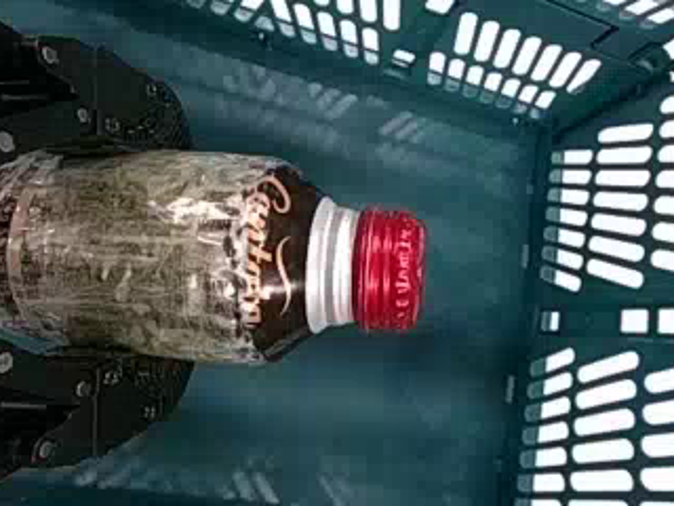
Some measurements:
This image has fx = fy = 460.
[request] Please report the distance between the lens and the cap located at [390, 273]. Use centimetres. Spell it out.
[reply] fourteen centimetres
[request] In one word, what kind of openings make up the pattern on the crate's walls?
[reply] Slots
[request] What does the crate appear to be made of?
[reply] It appears to be made of molded plastic.
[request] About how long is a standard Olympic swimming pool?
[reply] A standard Olympic swimming pool is 50 meters long.
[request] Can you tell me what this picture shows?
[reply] A gripper holds a bottle on its side, with its lid pointing toward the slotted wall of a plastic crate.
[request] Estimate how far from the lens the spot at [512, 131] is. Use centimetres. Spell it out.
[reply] thirty-two centimetres
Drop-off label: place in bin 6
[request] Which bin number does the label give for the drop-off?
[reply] Bin 6
